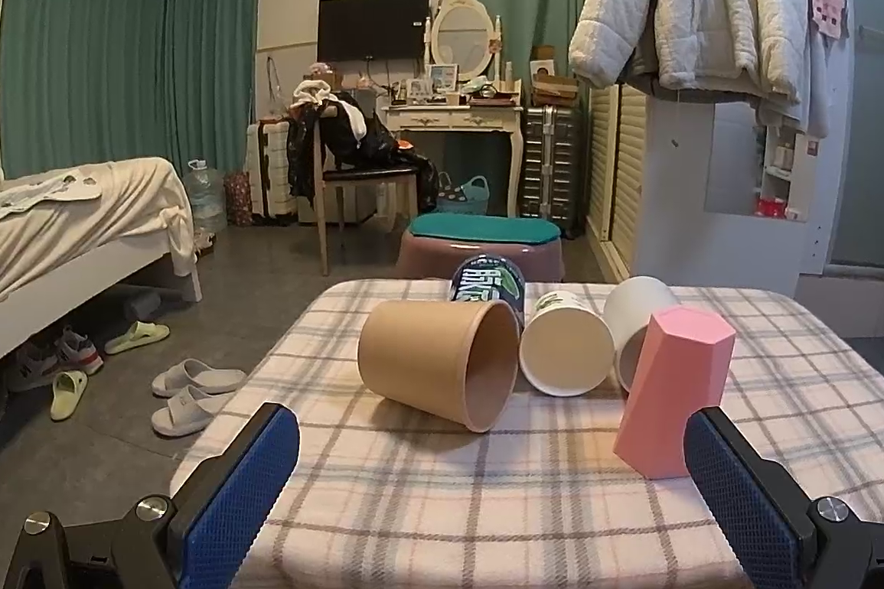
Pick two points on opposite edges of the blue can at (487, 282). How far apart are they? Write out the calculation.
True size ≈ 6.4 cm
Endpoints: (456, 271), (524, 295)
Size in pixels = √((524 − 456)² + (295 − 271)²) = 72 px
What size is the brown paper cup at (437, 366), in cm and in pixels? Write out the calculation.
True size ≈ 11.5 cm
Endpoints: (358, 366), (517, 366)
Size in pixels = 517 − 358 = 159 px
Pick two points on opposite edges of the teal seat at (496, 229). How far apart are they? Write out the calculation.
True size ≈ 31.0 cm
Endpoints: (410, 224), (560, 233)
Size in pixels = √((560 − 410)² + (233 − 224)²) = 150 px
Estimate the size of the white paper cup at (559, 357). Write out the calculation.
True size ≈ 7.4 cm
Endpoints: (540, 390), (590, 307)
Size in pixels = √((590 − 540)² + (390 − 307)²) = 97 px
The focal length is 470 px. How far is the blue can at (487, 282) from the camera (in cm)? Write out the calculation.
Depth = focal length × true size ÷ size in pixels = 470 × 6.4 ÷ 72 = 41.8 cm
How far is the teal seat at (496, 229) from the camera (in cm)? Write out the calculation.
Depth = focal length × true size ÷ size in pixels = 470 × 31.0 ÷ 150 = 97.1 cm
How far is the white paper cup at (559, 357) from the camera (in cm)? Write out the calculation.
Depth = focal length × true size ÷ size in pixels = 470 × 7.4 ÷ 97 = 35.9 cm
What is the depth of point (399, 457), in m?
0.28
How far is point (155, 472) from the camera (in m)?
0.81
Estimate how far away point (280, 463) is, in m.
0.09
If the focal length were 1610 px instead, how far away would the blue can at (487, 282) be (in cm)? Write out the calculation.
Depth = focal length × true size ÷ size in pixels = 1610 × 6.4 ÷ 72 = 143.1 cm
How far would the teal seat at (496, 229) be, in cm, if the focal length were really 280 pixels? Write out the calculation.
Depth = focal length × true size ÷ size in pixels = 280 × 31.0 ÷ 150 = 57.9 cm
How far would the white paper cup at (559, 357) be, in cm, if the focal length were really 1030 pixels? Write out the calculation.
Depth = focal length × true size ÷ size in pixels = 1030 × 7.4 ÷ 97 = 78.6 cm
